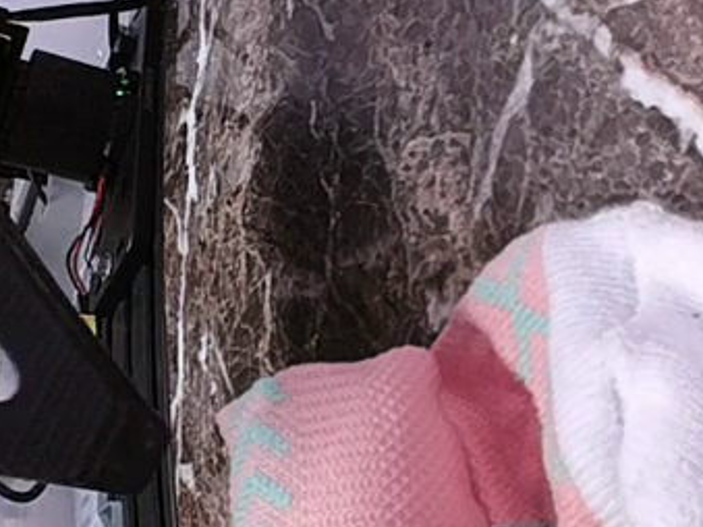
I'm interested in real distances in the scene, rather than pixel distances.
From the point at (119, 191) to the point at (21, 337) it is 258 mm.
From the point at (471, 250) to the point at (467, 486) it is 56 mm.
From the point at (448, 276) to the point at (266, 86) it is 125 mm.
